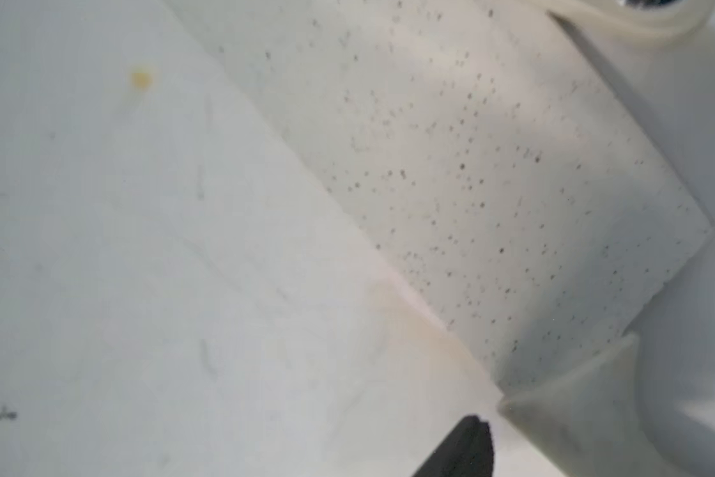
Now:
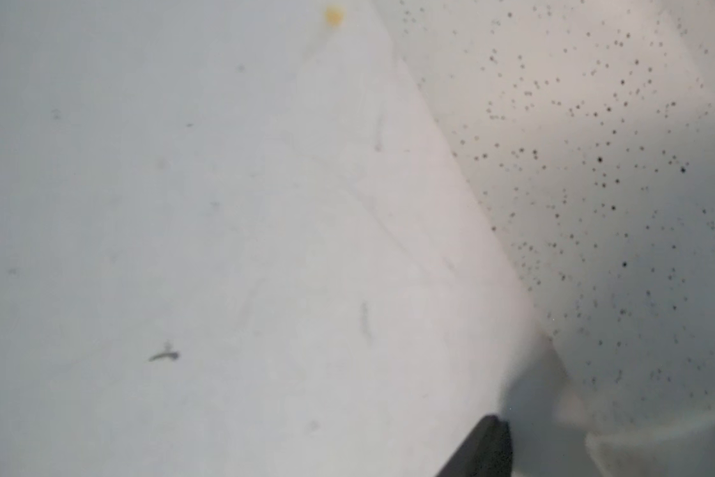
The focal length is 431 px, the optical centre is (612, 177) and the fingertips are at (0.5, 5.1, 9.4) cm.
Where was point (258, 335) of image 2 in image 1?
[97, 384]
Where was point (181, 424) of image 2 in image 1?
out of view
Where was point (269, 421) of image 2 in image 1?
[118, 463]
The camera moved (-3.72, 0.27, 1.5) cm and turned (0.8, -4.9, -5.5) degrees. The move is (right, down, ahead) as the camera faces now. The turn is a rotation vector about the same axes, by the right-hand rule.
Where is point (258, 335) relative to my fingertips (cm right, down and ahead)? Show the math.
Same point in image 1: (97, 384)
Lens distortion: small
Without the rotation = (97, 384) rotated by (-0.8, 4.9, 5.5) degrees = (160, 328)
Parallax in x = 160 − 258 = -98 px
Pixels from centre = 160 − 612 = -452 px
Depth = (focal length × move right − pixels from centre × move ahead) ÷ parallax = (431 × (-3.72) − (-452) × 1.5) ÷ (-98) = (-1603.32 − (-678)) ÷ (-98) = -925.32 ÷ (-98) = 9.4 cm
Right of the camera ≈ -7.8 cm
Down from the camera ≈ 3.2 cm
Offset = (right, down, depth) − fingertips = (-7.8, 3.2, 9.4) − (0.5, 5.1, 9.4) = (-8.3, -1.9, 0.0) cm
Is that point where the fingertips would close? no
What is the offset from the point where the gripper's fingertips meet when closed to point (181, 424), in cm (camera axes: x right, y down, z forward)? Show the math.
Same point in image 1: out of view, so can't triangulate
Depth by eye ≈ 9.6 cm
Right of the camera ≈ -9.6 cm
Down from the camera ≈ 5.1 cm
Offset = (right, down, depth) − fingertips = (-9.6, 5.1, 9.6) − (0.5, 5.1, 9.4) = (-10.1, 0.0, 0.2) cm
Is that point where the fingertips would close? no
